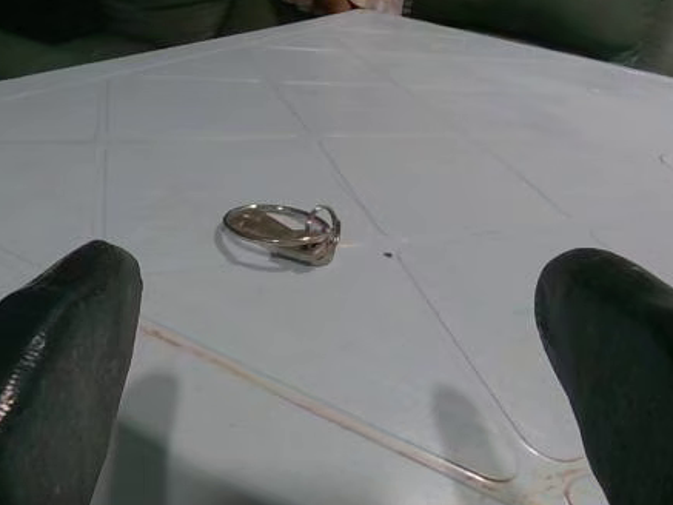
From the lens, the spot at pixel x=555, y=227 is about 30.7 cm away.
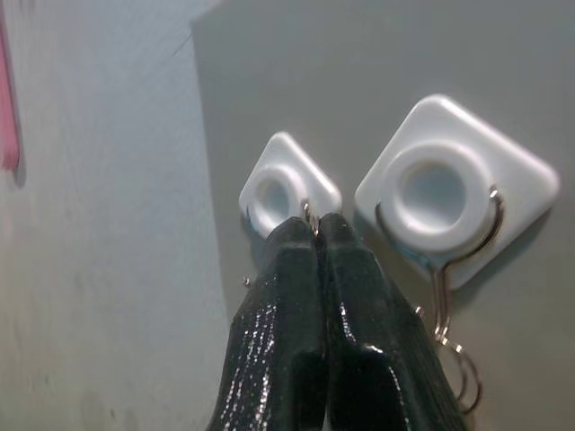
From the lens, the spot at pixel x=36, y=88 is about 34.7 cm away.
